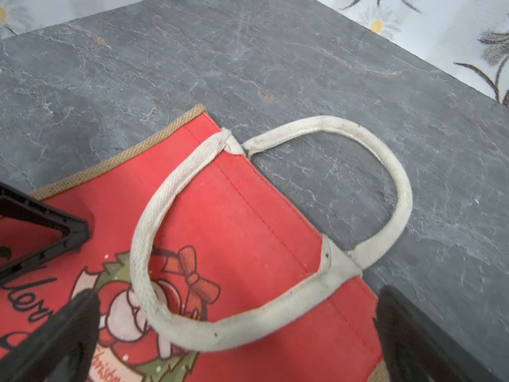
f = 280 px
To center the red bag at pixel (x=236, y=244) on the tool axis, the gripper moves 0.1 centimeters to the right and 7.4 centimeters down.
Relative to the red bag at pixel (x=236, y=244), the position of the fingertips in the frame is lower.
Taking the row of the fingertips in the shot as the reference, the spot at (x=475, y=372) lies below it.
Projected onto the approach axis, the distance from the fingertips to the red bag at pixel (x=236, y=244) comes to 10.5 centimeters.
